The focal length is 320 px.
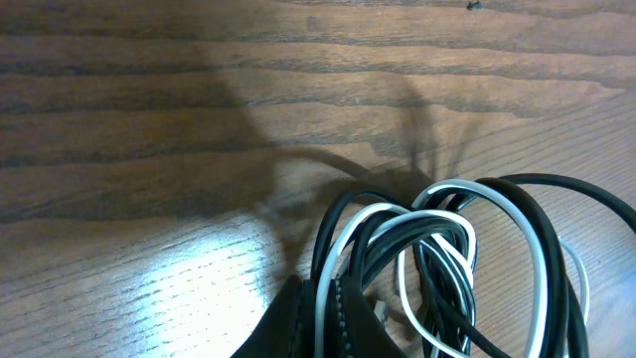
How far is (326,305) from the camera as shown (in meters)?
0.09

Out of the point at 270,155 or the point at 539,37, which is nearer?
the point at 270,155

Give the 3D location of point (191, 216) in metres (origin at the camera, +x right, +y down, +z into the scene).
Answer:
(-0.043, 0.012, 0.108)

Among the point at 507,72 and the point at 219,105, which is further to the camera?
the point at 507,72

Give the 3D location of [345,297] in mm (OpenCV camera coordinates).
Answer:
(6, 29, 78)

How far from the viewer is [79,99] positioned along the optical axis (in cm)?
8.9

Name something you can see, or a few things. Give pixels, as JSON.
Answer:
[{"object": "white cable strand", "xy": [325, 283]}]

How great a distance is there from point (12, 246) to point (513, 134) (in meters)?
0.21

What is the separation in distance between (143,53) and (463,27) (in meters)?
0.13

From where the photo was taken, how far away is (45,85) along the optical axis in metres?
0.09

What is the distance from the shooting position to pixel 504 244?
0.632 feet

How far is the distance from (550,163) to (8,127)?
0.818 feet

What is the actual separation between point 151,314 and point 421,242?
0.11m

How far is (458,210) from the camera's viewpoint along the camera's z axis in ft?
0.50

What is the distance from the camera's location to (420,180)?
0.15 meters

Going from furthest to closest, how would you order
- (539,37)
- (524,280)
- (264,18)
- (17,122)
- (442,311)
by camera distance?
(524,280) > (539,37) > (442,311) > (264,18) > (17,122)

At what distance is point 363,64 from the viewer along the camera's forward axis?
12.7 cm

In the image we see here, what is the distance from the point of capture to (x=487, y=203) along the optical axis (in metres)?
0.18
